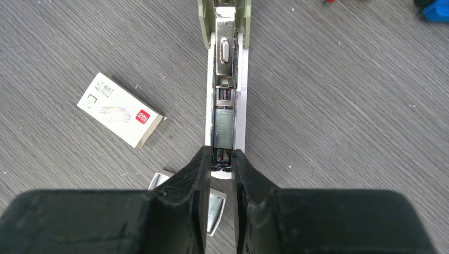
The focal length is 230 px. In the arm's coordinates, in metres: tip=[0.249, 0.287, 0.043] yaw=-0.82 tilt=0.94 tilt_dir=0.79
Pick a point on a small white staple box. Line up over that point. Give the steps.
Small white staple box: pixel (108, 102)
Spot straight below the gripper: (221, 153)
Offset right in the picture ≈ -0.084 m
Offset up in the picture ≈ 0.036 m
Picture right, in the arm's axes = (cos(yaw), sin(yaw)) = (cos(-0.82), sin(-0.82)) = (0.682, -0.731)
Picture up, in the arm's axes = (-sin(yaw), cos(yaw)) = (0.731, 0.682)
Move = offset right × picture right + offset up × picture up = -0.084 × (0.682, -0.731) + 0.036 × (0.731, 0.682) = (-0.031, 0.086) m
Target = tip + move = (0.249, 0.287) + (-0.031, 0.086) = (0.218, 0.373) m
Length of the move = √((-0.031)² + 0.086²) = 0.091 m
Already lined up (within 0.02 m)? 0.091 ≥ 0.02, so no
